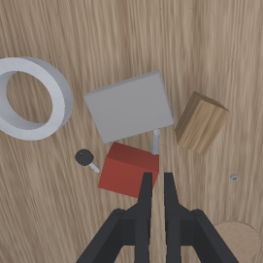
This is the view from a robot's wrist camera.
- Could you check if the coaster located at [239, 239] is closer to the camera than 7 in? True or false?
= False
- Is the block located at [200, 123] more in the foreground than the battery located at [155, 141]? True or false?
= True
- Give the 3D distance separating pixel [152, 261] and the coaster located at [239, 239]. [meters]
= 0.160
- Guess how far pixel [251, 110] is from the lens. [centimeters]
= 23.9
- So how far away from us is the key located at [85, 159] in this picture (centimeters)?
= 30.5
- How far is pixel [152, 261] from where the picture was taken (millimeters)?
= 378
